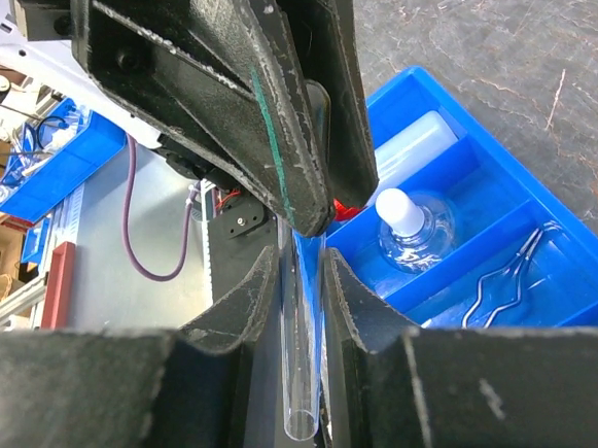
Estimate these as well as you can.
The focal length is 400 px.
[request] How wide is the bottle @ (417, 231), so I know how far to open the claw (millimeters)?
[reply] 63 millimeters
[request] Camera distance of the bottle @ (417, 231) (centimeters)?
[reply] 33.5 centimeters.
